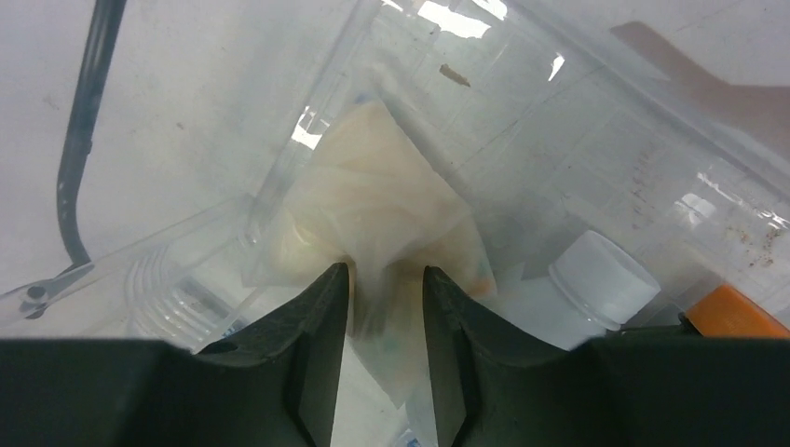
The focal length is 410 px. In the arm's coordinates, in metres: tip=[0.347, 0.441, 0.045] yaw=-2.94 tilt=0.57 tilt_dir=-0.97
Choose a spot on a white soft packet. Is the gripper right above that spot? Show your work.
White soft packet: pixel (371, 213)
Spot straight below the gripper: (383, 272)
Error right in the picture ≈ -0.006 m
Error up in the picture ≈ 0.021 m
Picture right, in the arm's axes = (cos(yaw), sin(yaw)) = (cos(-2.94), sin(-2.94)) = (-0.980, -0.200)
Picture up, in the arm's axes = (-sin(yaw), cos(yaw)) = (0.200, -0.980)
Move = error right × picture right + error up × picture up = -0.006 × (-0.980, -0.200) + 0.021 × (0.200, -0.980) = (0.010, -0.019) m
Target = tip + move = (0.347, 0.441) + (0.010, -0.019) = (0.357, 0.422) m
Length of the move = √(0.010² + (-0.019)²) = 0.021 m
Lined up (within 0.02 m)? 0.021 ≥ 0.02, so no
